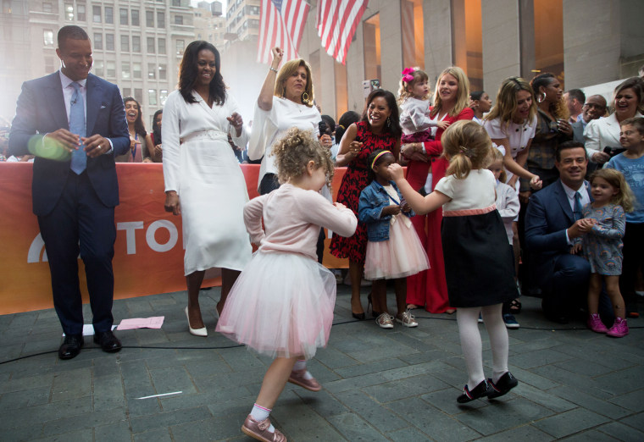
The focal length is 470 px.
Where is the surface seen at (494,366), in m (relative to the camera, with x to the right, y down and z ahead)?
(0.99, 0.83, 2.71)

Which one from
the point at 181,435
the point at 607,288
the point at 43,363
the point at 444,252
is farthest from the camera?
the point at 607,288

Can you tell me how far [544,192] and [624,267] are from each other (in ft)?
4.09

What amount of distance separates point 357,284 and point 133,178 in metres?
2.48

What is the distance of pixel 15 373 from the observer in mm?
3289

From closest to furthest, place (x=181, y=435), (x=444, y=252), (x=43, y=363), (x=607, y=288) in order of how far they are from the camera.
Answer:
(x=181, y=435) → (x=444, y=252) → (x=43, y=363) → (x=607, y=288)

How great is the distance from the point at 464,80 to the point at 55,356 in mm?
4382

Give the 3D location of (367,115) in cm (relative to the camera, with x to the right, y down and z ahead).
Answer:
(45, -105, 470)

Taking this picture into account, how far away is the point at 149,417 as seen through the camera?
255 cm

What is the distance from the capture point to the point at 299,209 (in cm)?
252

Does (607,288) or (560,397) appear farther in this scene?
(607,288)

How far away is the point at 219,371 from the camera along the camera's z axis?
321cm

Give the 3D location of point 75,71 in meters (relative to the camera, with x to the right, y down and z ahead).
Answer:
(-1.88, -1.14, 3.61)

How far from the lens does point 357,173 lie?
4.68 m

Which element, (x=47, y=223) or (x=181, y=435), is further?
(x=47, y=223)

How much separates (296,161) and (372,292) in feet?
7.59

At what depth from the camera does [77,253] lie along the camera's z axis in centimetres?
372

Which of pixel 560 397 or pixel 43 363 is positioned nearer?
pixel 560 397

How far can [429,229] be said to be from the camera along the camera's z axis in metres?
4.92

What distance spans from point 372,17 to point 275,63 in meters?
17.6

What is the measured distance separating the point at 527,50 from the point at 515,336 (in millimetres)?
11661

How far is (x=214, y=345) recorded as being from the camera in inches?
150

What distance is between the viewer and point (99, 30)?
71688 millimetres
